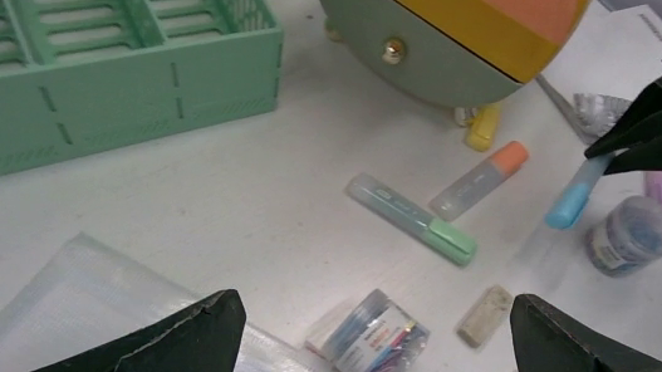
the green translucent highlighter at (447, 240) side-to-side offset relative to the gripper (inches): right 2
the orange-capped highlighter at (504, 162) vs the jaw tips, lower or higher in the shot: higher
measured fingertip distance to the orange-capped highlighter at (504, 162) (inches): 14
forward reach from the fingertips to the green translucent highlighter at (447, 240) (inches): 7
